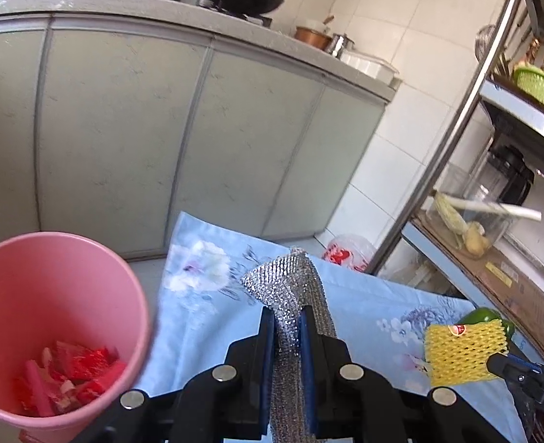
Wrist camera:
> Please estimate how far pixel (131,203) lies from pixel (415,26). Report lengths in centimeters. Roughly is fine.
125 cm.
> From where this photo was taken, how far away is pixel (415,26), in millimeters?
940 mm.
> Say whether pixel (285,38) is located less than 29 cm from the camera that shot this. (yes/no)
No.
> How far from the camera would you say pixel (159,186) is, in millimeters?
802 mm.
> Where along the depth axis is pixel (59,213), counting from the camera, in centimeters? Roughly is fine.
65 cm.
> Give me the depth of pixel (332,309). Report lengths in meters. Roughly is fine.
0.36 m.
